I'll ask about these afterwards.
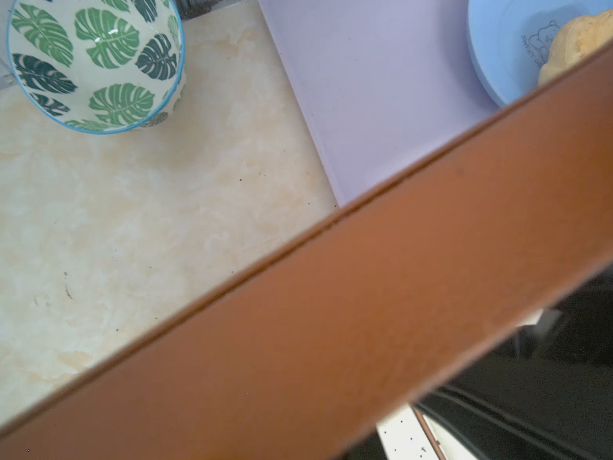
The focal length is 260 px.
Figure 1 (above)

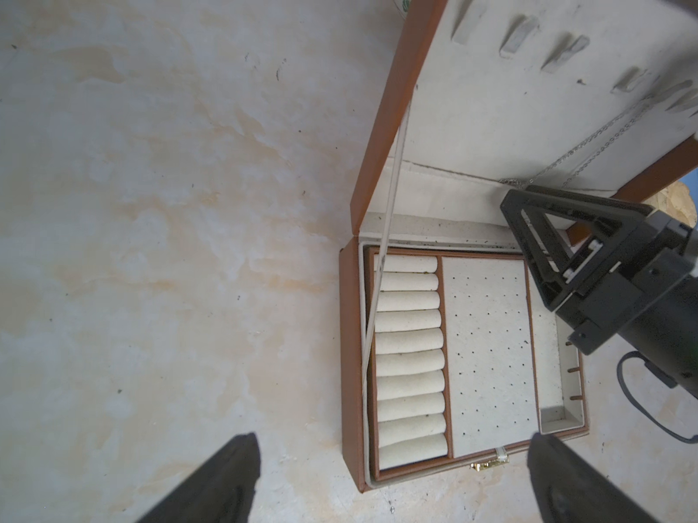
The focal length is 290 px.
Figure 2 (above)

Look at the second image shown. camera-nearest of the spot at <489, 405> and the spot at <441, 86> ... the spot at <441, 86>
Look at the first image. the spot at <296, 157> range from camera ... 259 mm
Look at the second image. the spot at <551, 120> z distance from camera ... 146 mm
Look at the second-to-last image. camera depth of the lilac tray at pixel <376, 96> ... 259 mm
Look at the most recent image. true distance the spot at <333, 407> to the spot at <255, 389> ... 67 mm
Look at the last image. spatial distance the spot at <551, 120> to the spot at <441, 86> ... 67 mm
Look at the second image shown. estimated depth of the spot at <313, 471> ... 244 mm
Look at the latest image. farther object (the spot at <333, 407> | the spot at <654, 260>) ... the spot at <333, 407>
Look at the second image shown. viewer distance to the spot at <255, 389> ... 245 mm
